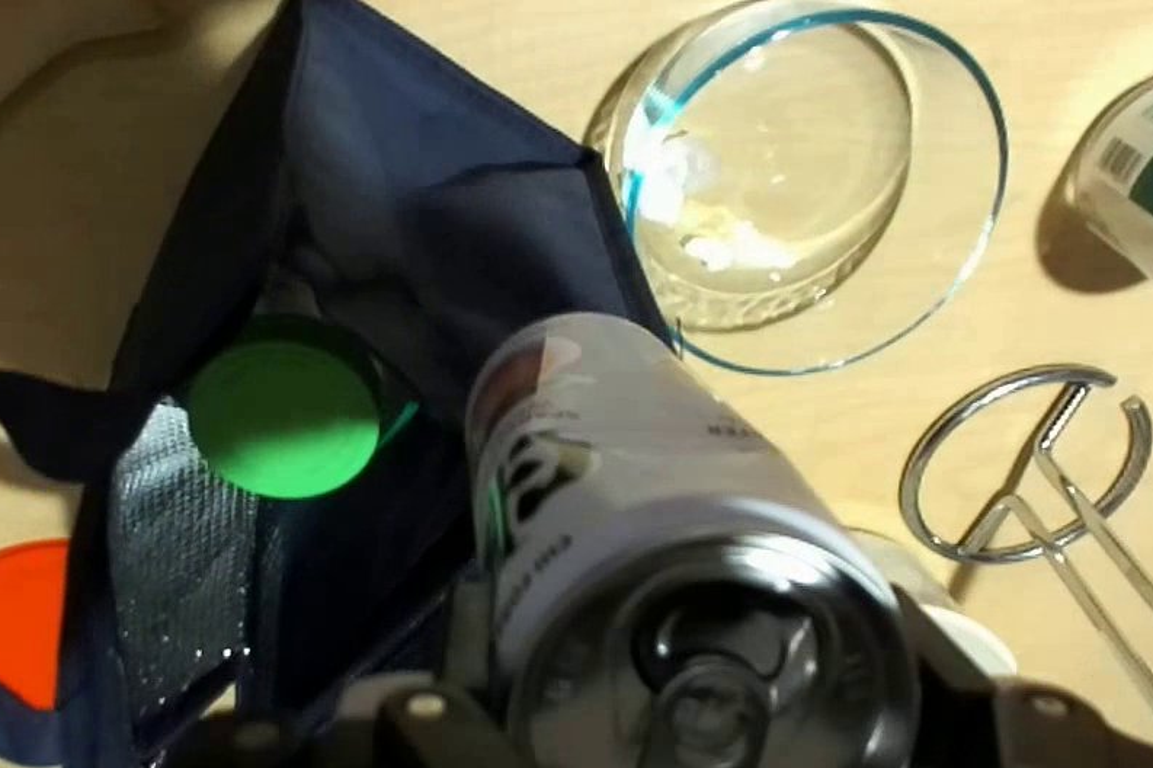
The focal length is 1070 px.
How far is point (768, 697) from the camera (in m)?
0.144
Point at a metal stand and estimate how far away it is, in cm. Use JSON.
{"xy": [1027, 464], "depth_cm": 60.8}
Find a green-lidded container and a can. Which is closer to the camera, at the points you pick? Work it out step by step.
Green-lidded container: at (285, 415), depth ≈ 32.4 cm
Can: at (618, 437), depth ≈ 17.2 cm
Comparison: 17.2 < 32.4
Closer to the camera: can
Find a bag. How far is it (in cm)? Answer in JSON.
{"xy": [407, 162], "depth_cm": 39.7}
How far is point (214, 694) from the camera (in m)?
0.381
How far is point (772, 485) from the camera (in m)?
0.153
